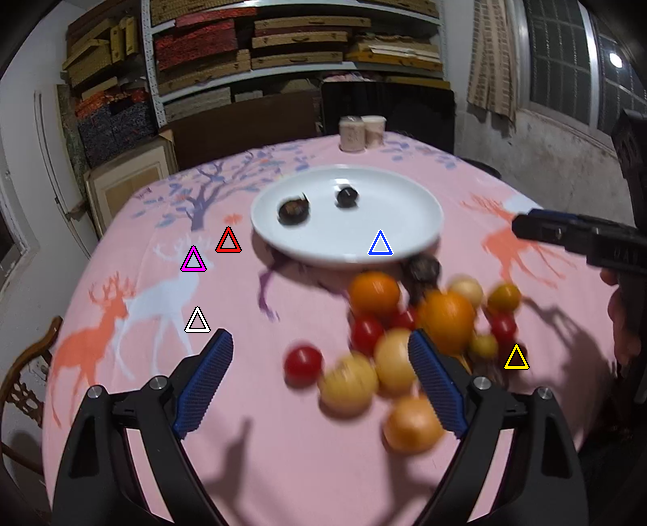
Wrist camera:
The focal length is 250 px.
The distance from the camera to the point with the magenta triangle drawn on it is 30.8 centimetres.
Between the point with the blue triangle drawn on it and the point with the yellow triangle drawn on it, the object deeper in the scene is the point with the blue triangle drawn on it.
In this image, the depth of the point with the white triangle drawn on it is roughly 23.0 centimetres.
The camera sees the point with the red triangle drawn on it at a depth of 33.5 centimetres.
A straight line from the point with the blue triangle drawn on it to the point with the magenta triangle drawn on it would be 24.6 centimetres long.
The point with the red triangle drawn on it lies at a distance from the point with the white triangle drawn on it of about 14.1 centimetres.
